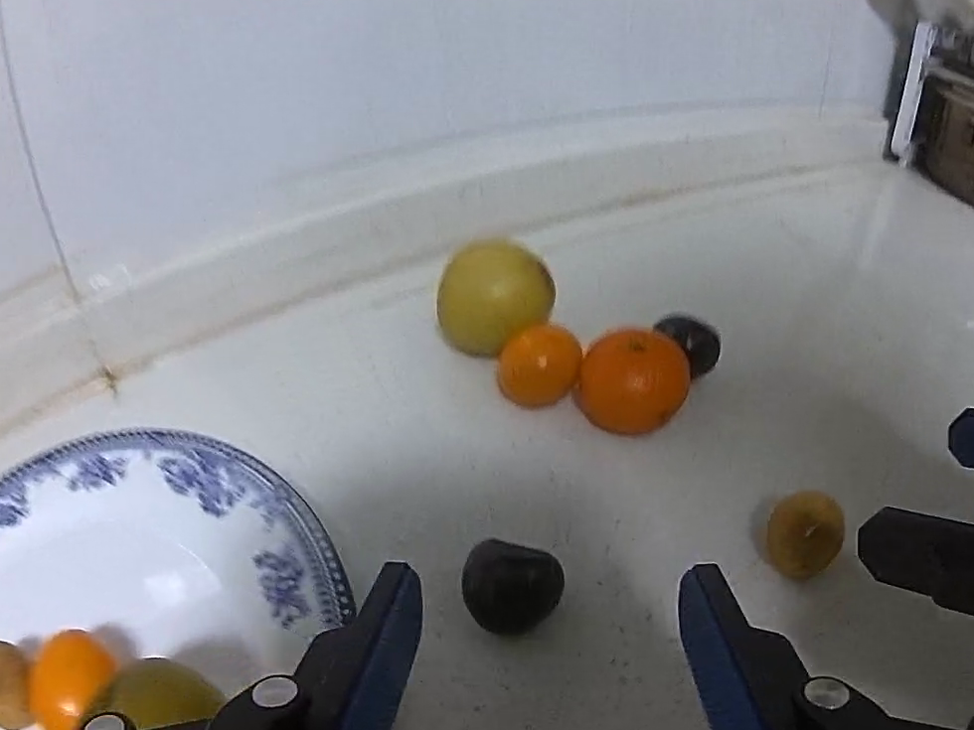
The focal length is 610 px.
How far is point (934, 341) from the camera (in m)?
0.292
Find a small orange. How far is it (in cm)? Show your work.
Pixel: (636, 371)
Edges: (581, 371), (688, 392)
Apparent size = sqrt((688 - 581)^2 + (392 - 371)^2) = 109 px
Real size ≈ 4.0 cm
Distance = focal length * real size / apparent size = 610 * 4.0 / 109 = 22.4 cm
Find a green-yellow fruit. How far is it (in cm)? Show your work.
Pixel: (498, 291)
Edges: (441, 329), (539, 258)
Apparent size = sqrt((539 - 441)^2 + (329 - 258)^2) = 121 px
Real size ≈ 5.0 cm
Distance = focal length * real size / apparent size = 610 * 5.0 / 121 = 25.2 cm
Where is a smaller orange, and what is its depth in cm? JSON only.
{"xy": [73, 667], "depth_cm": 11.7}
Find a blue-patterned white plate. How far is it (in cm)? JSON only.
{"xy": [161, 542], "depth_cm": 17.7}
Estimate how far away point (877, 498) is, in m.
0.208
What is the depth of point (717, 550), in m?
0.192
